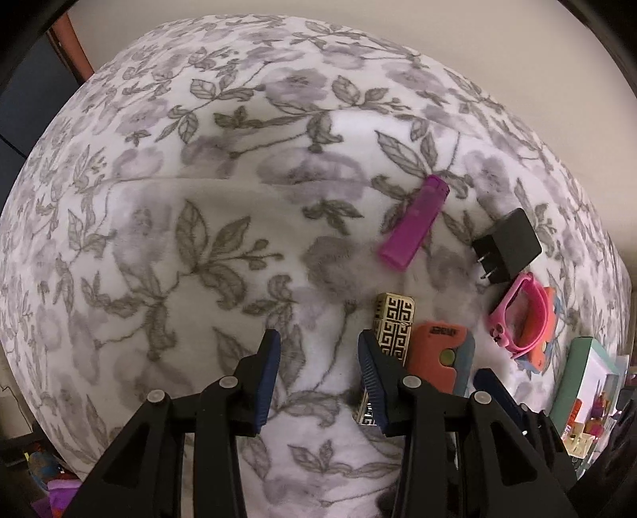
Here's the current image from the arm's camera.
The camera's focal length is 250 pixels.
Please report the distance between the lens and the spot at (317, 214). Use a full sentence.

The spot at (317, 214) is at a depth of 15.6 cm.

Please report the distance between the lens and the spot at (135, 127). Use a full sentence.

The spot at (135, 127) is at a depth of 16.8 cm.

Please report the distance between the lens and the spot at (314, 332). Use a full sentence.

The spot at (314, 332) is at a depth of 14.4 cm.

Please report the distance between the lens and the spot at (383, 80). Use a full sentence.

The spot at (383, 80) is at a depth of 19.0 cm.

